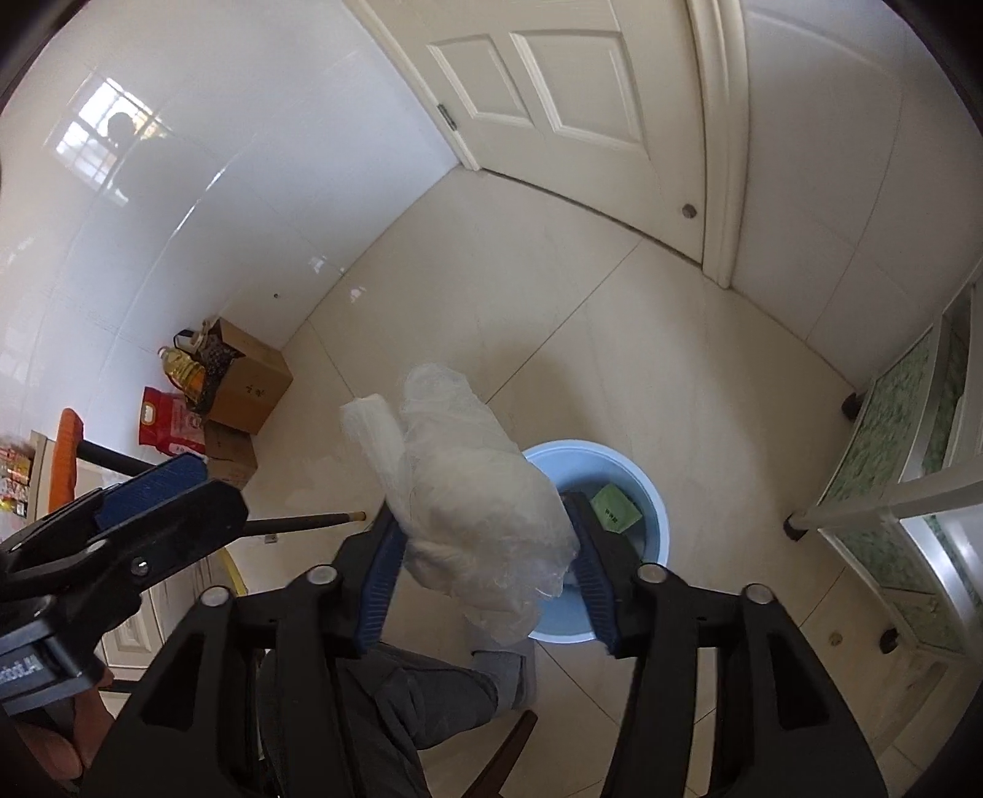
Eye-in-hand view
To grasp the white plastic bag, the gripper must open about 0.039 m.
The white plastic bag appears at a camera distance of 0.089 m.
